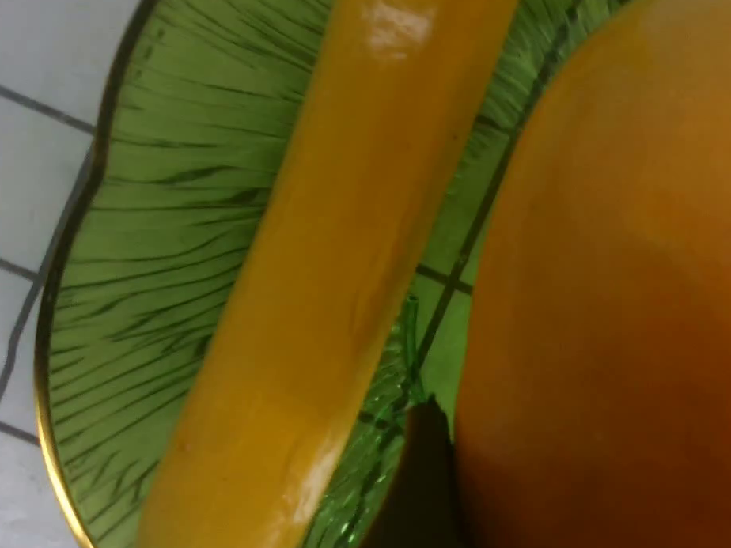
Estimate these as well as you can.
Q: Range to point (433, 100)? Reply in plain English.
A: The range from the camera to point (433, 100) is 142 mm.
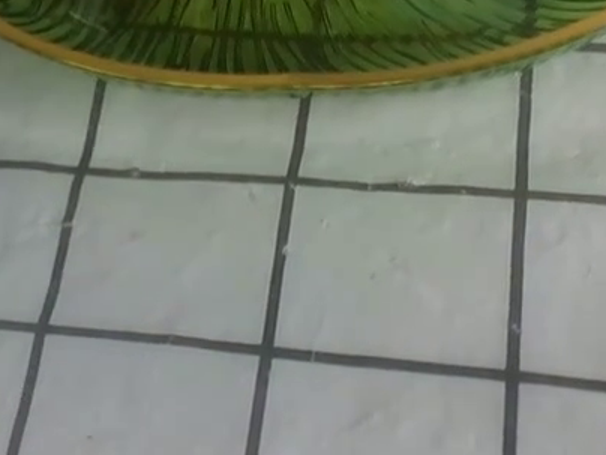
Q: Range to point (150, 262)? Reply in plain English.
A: The range from the camera to point (150, 262) is 287 mm.
